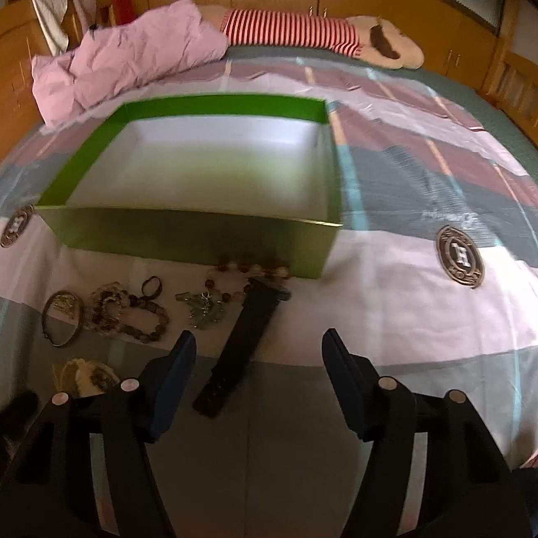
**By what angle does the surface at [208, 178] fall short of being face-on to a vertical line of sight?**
0°

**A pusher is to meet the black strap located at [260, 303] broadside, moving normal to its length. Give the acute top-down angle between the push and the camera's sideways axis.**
26°

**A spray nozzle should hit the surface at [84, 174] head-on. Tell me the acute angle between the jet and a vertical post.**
88°

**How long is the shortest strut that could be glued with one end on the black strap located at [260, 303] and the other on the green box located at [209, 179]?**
1.5 cm

